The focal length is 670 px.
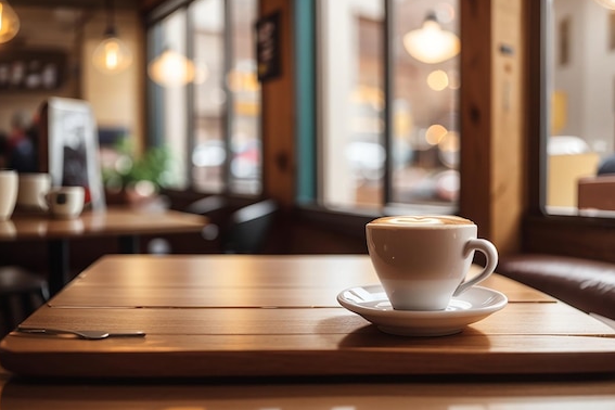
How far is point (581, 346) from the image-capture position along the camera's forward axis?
2.47ft

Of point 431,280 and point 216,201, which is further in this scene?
point 216,201

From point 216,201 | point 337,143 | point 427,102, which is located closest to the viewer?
point 337,143

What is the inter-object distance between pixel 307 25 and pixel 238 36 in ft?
5.88

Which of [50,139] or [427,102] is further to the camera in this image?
[427,102]

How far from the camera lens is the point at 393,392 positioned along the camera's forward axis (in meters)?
0.69

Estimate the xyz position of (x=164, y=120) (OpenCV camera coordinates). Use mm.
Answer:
(-1754, -1030, 8291)

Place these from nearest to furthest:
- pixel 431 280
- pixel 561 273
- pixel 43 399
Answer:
pixel 43 399 < pixel 431 280 < pixel 561 273

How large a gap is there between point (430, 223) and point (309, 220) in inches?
146

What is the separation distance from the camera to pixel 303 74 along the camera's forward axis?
4.69m

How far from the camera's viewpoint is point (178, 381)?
72cm

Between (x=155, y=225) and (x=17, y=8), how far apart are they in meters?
6.52

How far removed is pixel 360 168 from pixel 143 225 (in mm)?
5035

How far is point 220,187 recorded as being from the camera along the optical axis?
6.81 m

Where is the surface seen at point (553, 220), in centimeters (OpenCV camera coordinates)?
(100, 6, 271)

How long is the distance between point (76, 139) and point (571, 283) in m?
2.53

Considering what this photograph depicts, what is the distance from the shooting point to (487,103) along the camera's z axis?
9.25 ft

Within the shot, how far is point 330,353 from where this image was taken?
0.73m

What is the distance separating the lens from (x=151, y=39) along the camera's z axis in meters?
8.20

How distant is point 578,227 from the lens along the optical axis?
2.55 metres

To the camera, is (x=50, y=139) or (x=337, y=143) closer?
(x=50, y=139)

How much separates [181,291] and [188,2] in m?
6.25

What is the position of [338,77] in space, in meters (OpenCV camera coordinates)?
(0.22, -0.90, 4.75)
